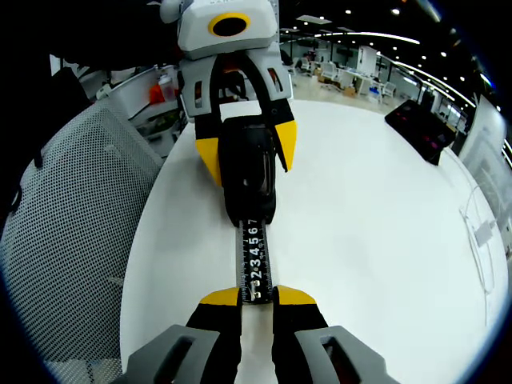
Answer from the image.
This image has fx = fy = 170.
**Question:** Ignore everything else; how wide is the tape measure (cm)? Digits only.
**Answer:** 2.3

